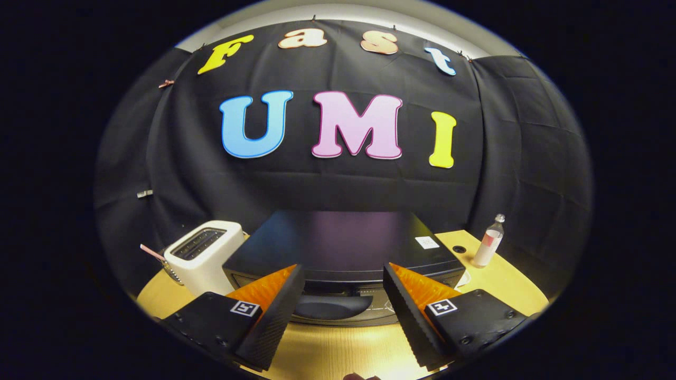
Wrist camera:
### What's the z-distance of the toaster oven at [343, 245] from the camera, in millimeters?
236 mm

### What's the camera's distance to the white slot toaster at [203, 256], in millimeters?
197 mm

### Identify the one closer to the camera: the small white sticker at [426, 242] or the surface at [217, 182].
the small white sticker at [426, 242]

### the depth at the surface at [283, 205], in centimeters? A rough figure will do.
65 cm

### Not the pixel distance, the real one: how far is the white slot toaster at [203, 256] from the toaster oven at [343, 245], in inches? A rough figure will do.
9 in

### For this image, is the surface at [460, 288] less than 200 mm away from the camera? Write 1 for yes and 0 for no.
0

